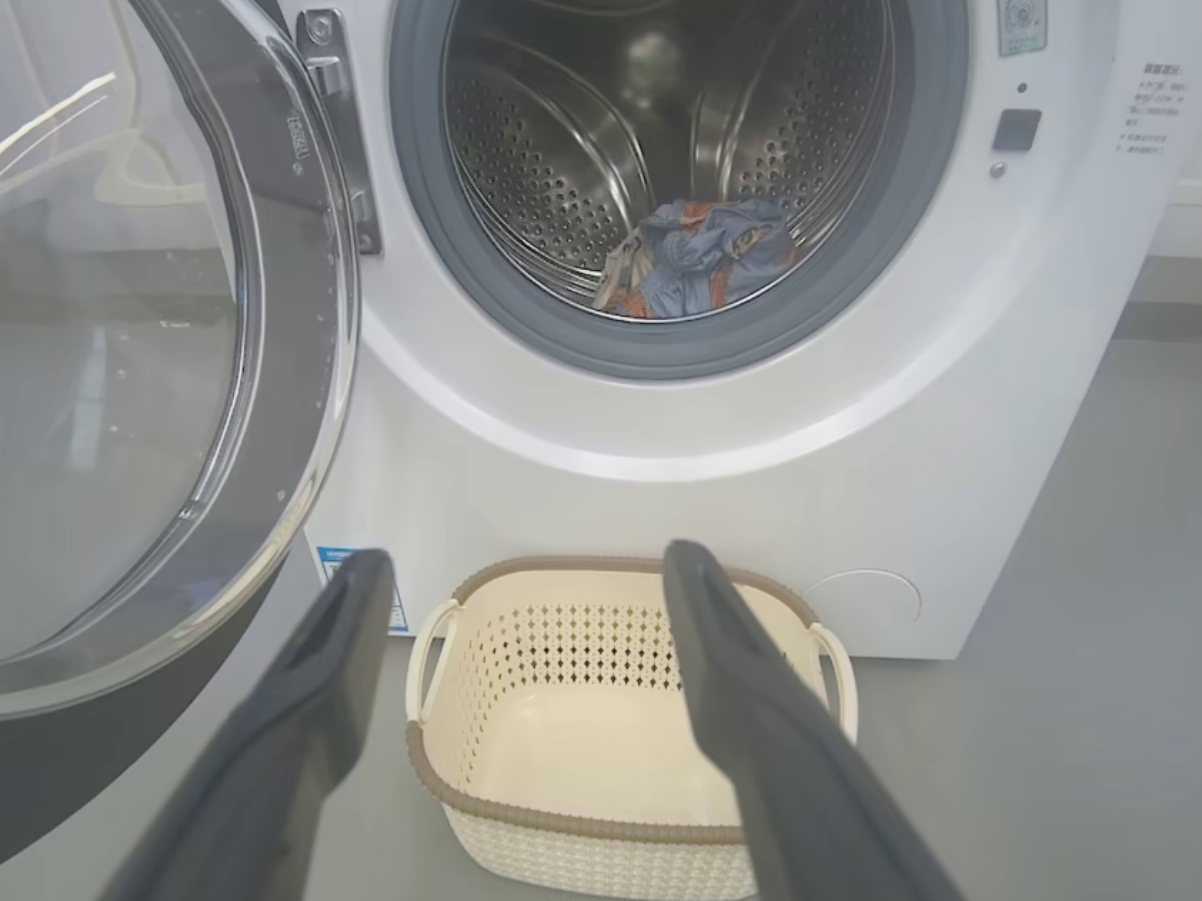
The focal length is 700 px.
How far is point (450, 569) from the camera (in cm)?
58.8
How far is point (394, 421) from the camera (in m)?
0.506
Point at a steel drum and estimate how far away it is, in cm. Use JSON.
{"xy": [548, 126], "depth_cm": 68.4}
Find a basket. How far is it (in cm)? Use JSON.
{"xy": [564, 640], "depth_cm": 59.2}
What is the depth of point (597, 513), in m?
0.540
